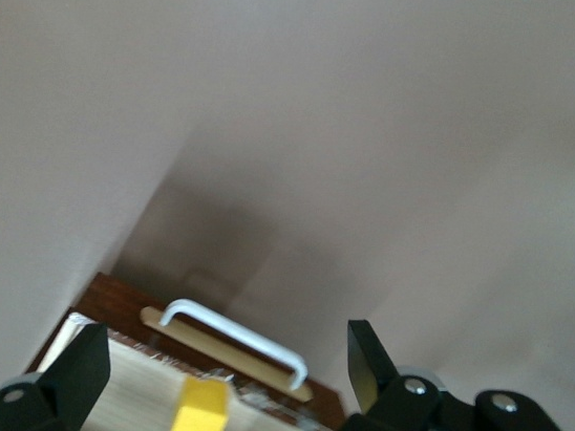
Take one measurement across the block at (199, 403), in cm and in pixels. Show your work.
Real span ≈ 5.4 cm
Endpoints: (178, 403), (228, 405)
Span in the image = √((228 - 178)² + (405 - 403)²) = 50 px
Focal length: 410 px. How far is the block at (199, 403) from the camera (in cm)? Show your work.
Distance = focal length · real span / span in the image = 410 · 5.4 / 50 = 44.3 cm
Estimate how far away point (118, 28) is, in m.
0.46
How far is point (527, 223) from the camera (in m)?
0.55
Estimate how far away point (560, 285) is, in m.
0.59
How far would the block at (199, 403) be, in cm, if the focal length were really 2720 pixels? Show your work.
Distance = focal length · real span / span in the image = 2720 · 5.4 / 50 = 293.8 cm
